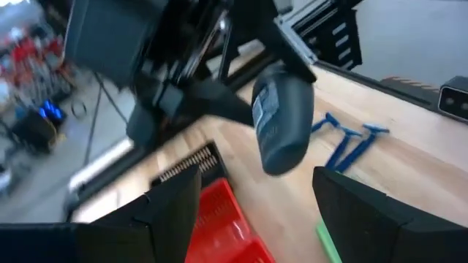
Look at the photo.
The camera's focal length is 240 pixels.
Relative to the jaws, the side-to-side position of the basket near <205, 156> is 7 cm to the left.
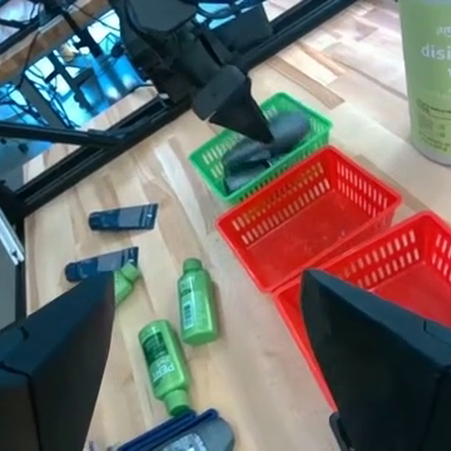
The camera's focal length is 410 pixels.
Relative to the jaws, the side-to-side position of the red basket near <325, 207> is 16 cm to the right.
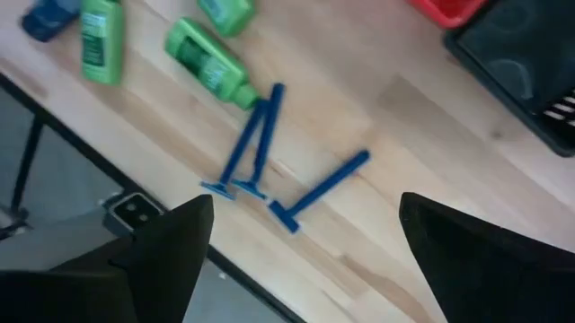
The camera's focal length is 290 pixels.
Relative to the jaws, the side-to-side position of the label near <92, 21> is 19 cm to the left.
